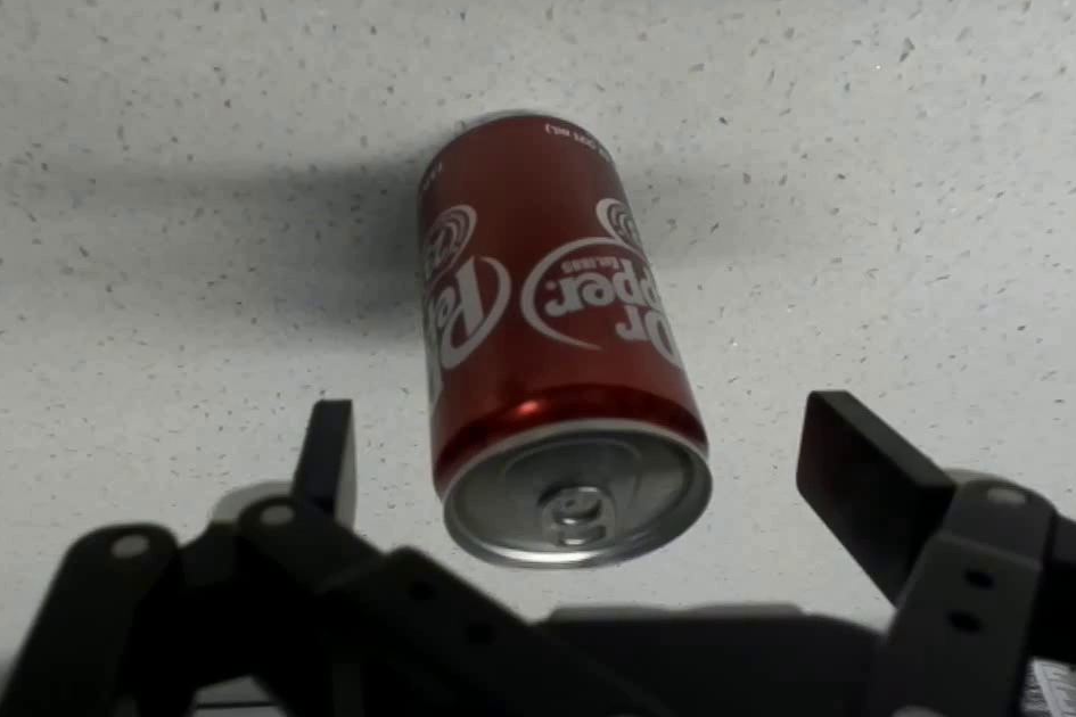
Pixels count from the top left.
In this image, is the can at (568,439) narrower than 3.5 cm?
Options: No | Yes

No

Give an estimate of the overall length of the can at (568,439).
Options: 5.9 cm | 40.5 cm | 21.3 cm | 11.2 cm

11.2 cm

